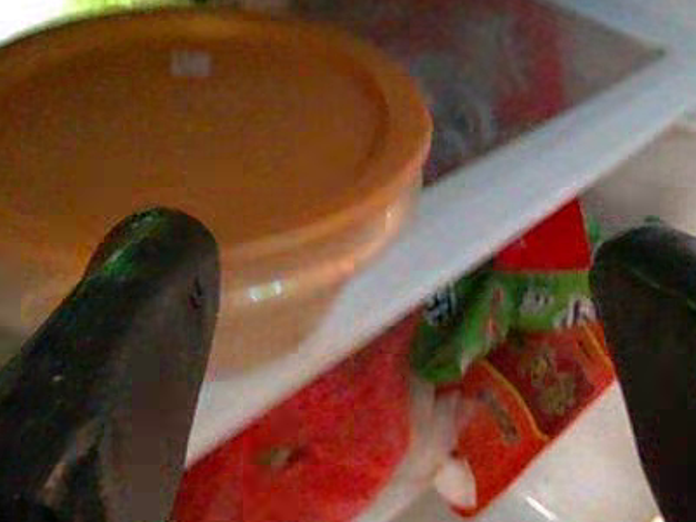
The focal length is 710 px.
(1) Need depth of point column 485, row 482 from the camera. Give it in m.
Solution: 0.387 m.
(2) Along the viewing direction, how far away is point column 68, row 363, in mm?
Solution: 66 mm.
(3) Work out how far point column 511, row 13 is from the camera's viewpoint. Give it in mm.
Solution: 408 mm.
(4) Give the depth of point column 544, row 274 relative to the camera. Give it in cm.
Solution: 37.9 cm.
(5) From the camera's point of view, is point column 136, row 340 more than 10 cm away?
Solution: No.
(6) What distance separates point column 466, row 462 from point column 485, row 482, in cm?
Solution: 2.0 cm.
